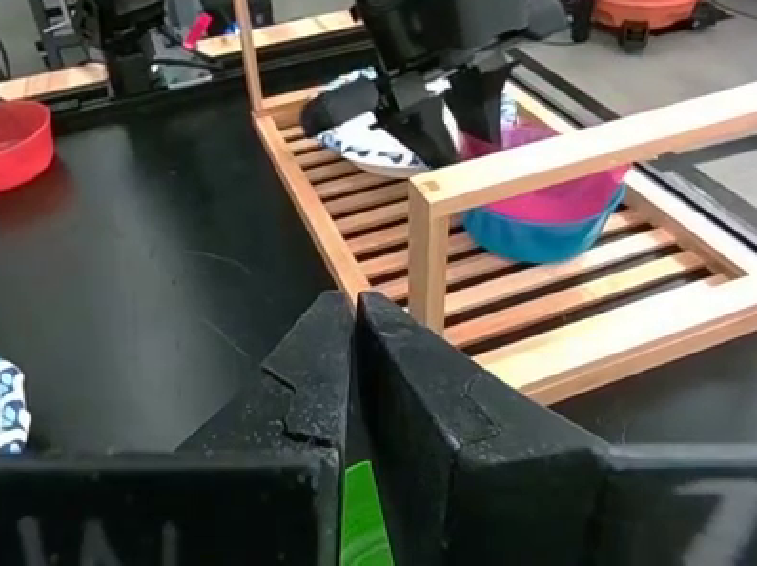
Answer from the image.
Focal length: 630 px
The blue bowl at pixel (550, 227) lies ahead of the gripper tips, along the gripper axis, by 25.7 centimeters.
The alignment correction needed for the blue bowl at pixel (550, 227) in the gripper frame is 13.4 centimeters to the right and 8.1 centimeters down.
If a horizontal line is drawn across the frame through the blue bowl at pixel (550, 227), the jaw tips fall below it.
